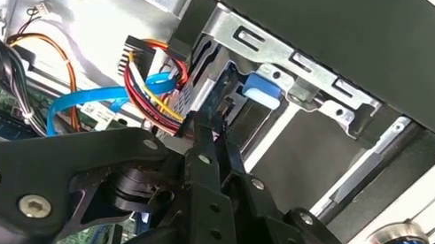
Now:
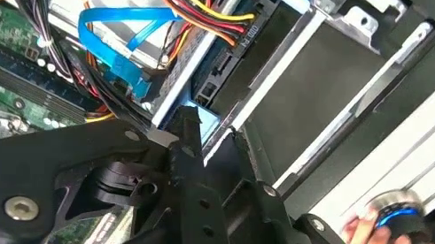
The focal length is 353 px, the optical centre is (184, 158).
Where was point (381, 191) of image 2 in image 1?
[383, 224]
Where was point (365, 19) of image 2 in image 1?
[340, 111]
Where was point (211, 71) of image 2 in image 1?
hidden
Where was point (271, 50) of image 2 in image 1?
[245, 140]
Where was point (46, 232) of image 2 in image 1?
on the gripper
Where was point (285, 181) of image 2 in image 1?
out of view
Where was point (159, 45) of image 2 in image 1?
hidden
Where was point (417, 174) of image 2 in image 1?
[420, 206]
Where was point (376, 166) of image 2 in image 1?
hidden
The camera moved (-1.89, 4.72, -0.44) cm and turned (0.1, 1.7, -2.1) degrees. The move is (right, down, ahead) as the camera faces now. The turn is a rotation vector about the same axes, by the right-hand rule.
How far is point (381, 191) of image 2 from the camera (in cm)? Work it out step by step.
Same point in image 1: (383, 224)
Lens distortion: small
Corrected for the turn = (383, 224) rotated by (-0.1, -1.7, 2.1) degrees = (367, 231)
Disparity in y = 231 − 191 = 40 px
Pixels from centre = 231 − 158 = 73 px
Depth = (focal length × move down − pixels from centre × move ahead) / disparity = (353 × 4.72 − 73 × (-0.44)) / 40 = (1666.16 − (-32.12)) / 40 = 1698.28 / 40 = 42.5 cm
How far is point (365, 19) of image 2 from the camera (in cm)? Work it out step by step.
Same point in image 1: (340, 111)
Lens distortion: small
Corrected for the turn = (340, 111) rotated by (-0.1, -1.7, 2.1) degrees = (329, 118)
Disparity in y = 118 − 19 = 99 px
Pixels from centre = 118 − 158 = -40 px
Depth = (focal length × move down − pixels from centre × move ahead) / disparity = (353 × 4.72 − (-40) × (-0.44)) / 99 = (1666.16 − 17.6) / 99 = 1648.56 / 99 = 16.7 cm
